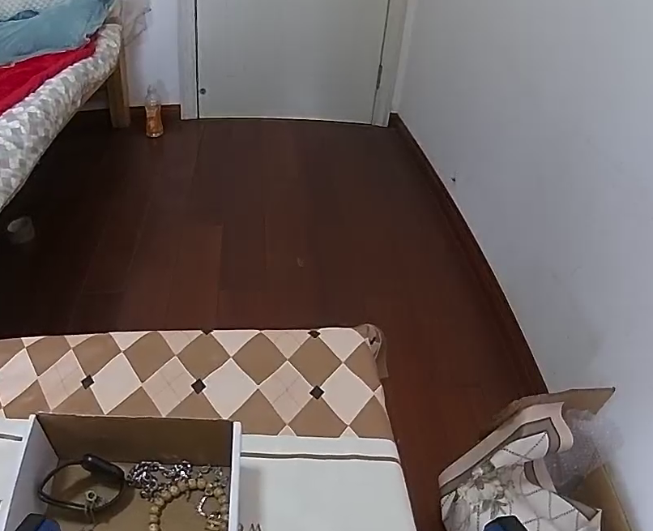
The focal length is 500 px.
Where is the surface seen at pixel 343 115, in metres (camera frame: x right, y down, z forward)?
(0.089, -0.712, 2.293)

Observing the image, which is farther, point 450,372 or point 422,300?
point 422,300

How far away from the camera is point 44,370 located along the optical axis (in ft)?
1.555

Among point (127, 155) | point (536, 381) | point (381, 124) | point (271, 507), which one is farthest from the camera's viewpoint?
point (381, 124)

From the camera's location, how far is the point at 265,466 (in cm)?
42.7

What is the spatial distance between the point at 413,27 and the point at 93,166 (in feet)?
4.745

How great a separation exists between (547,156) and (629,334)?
19.22 inches

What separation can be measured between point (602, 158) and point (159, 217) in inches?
49.56

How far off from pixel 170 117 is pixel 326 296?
53.40 inches

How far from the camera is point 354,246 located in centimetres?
151.0

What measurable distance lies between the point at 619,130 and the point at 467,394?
68.6cm

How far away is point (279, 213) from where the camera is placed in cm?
160.5

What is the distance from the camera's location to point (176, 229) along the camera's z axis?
1.485m

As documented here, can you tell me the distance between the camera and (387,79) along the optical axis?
7.172ft

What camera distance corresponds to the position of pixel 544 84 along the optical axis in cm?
109.2

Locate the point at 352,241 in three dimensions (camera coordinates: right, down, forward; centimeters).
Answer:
(8.0, -7.3, 152.7)

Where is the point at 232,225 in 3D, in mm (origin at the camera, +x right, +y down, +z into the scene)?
(-287, -127, 1525)

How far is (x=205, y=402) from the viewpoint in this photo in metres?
0.473

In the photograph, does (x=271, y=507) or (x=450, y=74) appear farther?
(x=450, y=74)

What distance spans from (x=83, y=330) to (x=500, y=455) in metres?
0.977

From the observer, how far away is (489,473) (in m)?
0.717

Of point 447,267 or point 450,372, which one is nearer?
point 450,372

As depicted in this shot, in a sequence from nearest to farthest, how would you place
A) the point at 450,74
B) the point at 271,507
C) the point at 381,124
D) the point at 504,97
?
1. the point at 271,507
2. the point at 504,97
3. the point at 450,74
4. the point at 381,124
